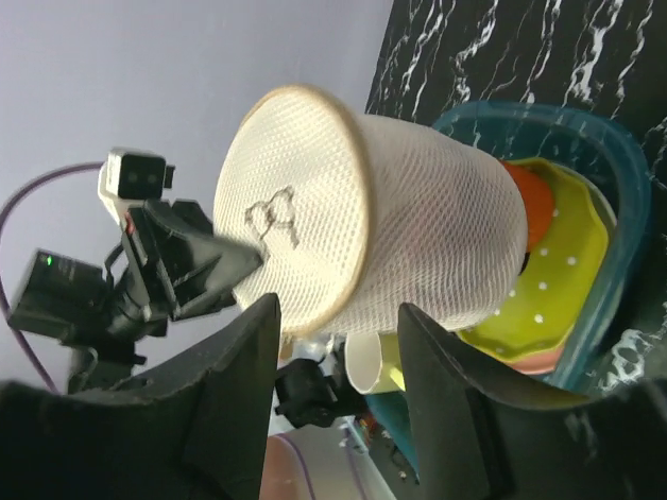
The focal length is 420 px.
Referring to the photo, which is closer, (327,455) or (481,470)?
(481,470)

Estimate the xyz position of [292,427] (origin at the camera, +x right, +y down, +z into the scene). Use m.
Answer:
(-0.057, 0.247, 0.574)

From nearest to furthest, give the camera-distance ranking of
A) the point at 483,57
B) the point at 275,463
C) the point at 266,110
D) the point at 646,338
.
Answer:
the point at 266,110
the point at 646,338
the point at 483,57
the point at 275,463

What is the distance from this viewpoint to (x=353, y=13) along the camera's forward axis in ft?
2.34

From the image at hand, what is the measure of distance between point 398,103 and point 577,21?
0.931 ft

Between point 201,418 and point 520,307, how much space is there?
1.269 feet

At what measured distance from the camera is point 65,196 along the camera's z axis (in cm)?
66.5

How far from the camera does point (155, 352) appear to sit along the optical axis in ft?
2.70

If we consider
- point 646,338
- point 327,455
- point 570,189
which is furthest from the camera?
point 327,455

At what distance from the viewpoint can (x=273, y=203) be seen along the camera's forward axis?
0.880 ft

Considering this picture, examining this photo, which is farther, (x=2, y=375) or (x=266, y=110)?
(x=2, y=375)

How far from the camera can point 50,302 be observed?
0.34m

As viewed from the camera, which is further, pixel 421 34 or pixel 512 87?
pixel 421 34

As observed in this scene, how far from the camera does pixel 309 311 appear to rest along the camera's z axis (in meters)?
0.26

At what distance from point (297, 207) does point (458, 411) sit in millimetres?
195

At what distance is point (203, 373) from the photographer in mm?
79

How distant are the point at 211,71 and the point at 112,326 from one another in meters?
0.46

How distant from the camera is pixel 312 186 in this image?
0.795ft

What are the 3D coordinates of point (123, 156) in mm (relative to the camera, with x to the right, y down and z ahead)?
(-175, -78, 348)

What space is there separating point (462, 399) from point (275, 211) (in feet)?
0.70

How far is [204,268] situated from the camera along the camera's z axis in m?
0.32

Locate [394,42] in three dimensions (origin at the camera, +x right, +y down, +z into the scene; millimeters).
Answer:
(98, -334, 669)

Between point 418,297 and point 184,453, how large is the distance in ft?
0.77
